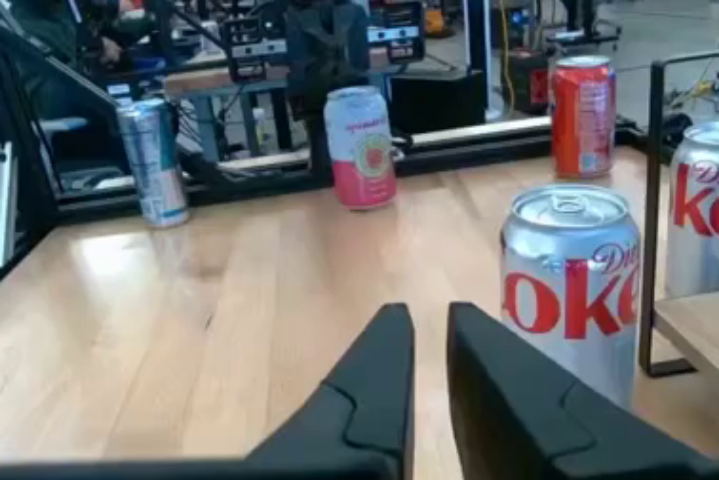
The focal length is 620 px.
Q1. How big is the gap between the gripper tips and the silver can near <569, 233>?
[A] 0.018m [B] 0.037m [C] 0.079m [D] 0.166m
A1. [D] 0.166m

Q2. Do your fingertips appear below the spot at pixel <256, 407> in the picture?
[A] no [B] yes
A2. [A] no

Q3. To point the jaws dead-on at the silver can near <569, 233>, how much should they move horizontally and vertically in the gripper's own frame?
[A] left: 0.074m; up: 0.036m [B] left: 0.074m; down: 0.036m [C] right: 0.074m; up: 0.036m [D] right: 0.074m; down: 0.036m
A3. [D] right: 0.074m; down: 0.036m

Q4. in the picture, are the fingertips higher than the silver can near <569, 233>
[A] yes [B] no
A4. [B] no

